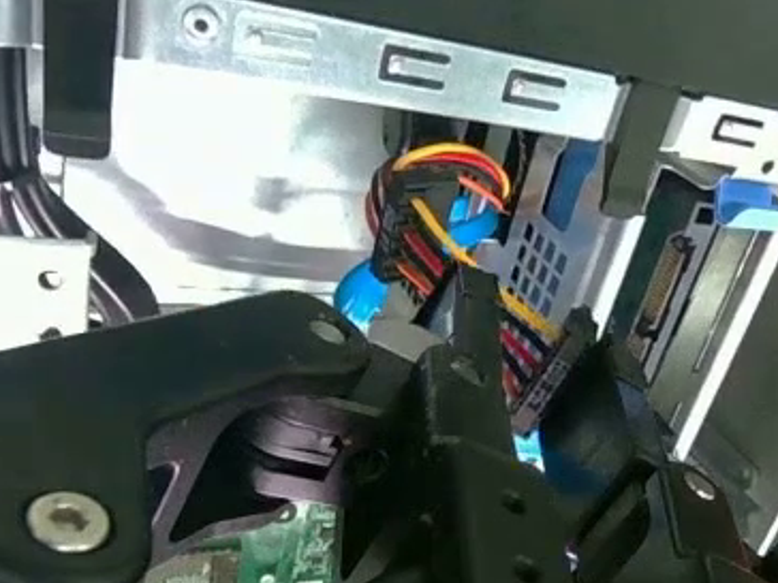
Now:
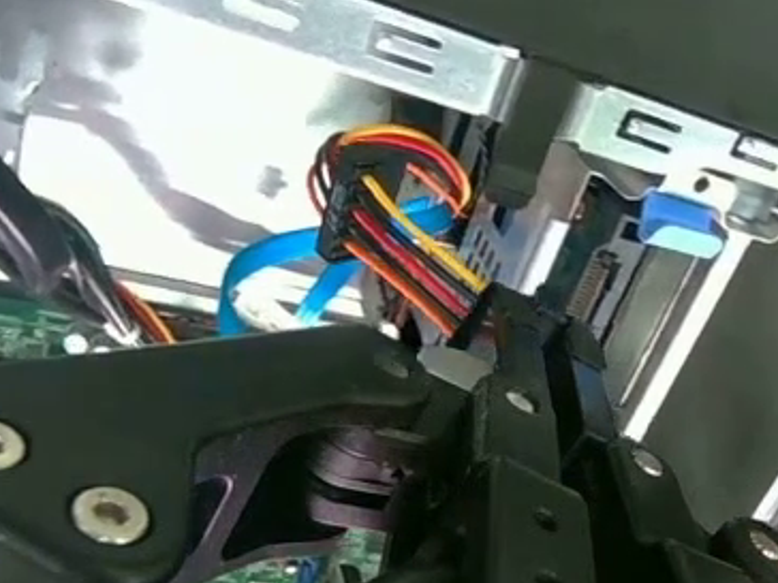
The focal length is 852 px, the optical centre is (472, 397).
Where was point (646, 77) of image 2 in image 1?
[735, 85]
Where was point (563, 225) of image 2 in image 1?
[640, 218]
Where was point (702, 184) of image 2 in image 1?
[768, 166]
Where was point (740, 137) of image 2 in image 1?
out of view
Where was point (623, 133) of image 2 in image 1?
[716, 136]
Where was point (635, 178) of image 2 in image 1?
[709, 169]
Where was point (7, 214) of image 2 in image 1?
[113, 289]
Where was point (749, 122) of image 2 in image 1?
out of view
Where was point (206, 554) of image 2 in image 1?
on the gripper
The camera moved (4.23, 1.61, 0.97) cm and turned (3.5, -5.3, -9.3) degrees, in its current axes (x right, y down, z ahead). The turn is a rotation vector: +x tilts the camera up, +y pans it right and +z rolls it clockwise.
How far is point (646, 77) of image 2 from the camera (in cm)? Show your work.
In image 1: (735, 85)
Lens distortion: small
Corrected for the turn = (735, 85) rotated by (-3.5, 5.3, 9.3) degrees = (862, 186)
Shift in x = 862 - 646 = 216 px
Pixels from centre = 862 - 472 = 390 px
Depth = (focal length * move right - pixels from centre * move ahead) / shift = (852 * 4.23 - 390 * 0.97) / 216 = (3603.96 - 378.3) / 216 = 3225.66 / 216 = 14.9 cm
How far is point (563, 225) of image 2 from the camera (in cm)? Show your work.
In image 1: (640, 218)
Lens distortion: small
Corrected for the turn = (640, 218) rotated by (-3.5, 5.3, 9.3) degrees = (744, 304)
Shift in x = 744 - 563 = 181 px
Pixels from centre = 744 - 472 = 272 px
Depth = (focal length * move right - pixels from centre * move ahead) / shift = (852 * 4.23 - 272 * 0.97) / 181 = (3603.96 - 263.84) / 181 = 3340.12 / 181 = 18.5 cm
